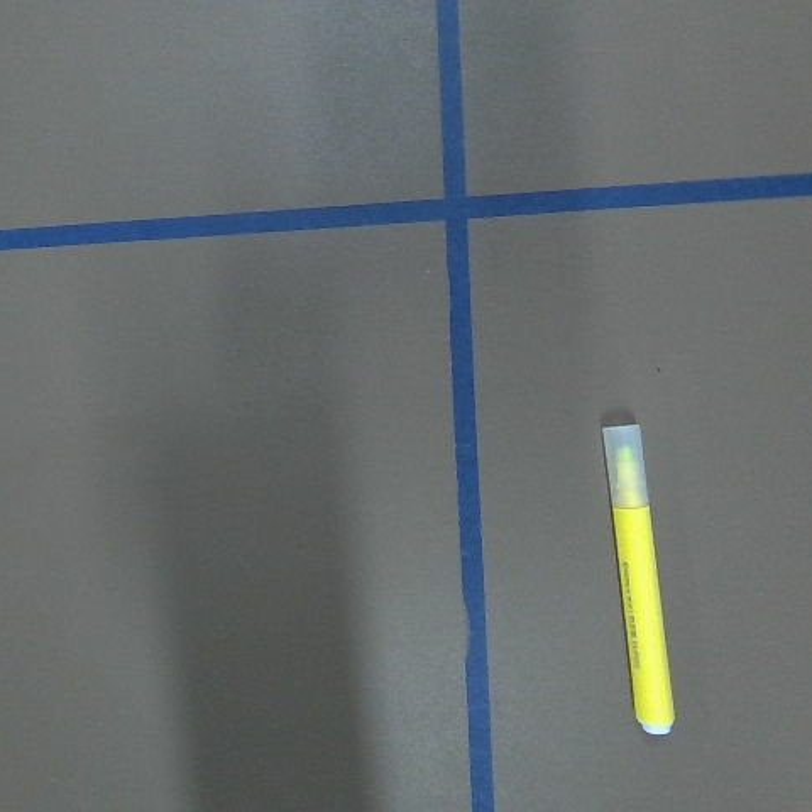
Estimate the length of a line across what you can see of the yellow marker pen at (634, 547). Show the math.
Physical size: about 13.5 cm
Endpoints: (620, 427), (657, 733)
Size in pixels = sqrt((657 - 620)^2 + (733 - 427)^2) = 308 px
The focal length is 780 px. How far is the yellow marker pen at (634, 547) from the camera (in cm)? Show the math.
Distance = focal length * physical size / size in pixels = 780 * 13.5 / 308 = 34.2 cm
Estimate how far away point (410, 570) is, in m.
0.365
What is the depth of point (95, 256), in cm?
38.3
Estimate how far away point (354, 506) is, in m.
0.368
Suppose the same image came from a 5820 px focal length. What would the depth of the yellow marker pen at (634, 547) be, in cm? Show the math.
Distance = focal length * physical size / size in pixels = 5820 * 13.5 / 308 = 255.1 cm
